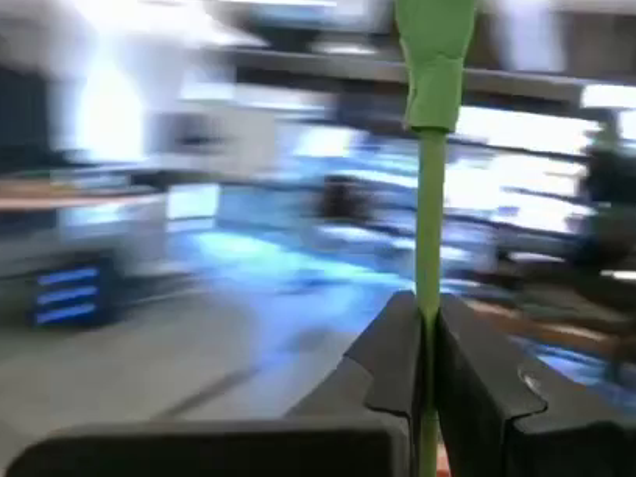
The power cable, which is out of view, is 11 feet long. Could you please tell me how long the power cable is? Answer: 11 feet
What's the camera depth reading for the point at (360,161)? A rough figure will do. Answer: 4.4 meters.
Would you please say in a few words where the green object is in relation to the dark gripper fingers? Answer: Between the gripper fingers
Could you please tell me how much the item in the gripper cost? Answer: I'm sorry, but the photo doesn't show what the item cost.
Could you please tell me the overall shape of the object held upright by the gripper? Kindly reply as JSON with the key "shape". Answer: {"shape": "long and thin"}
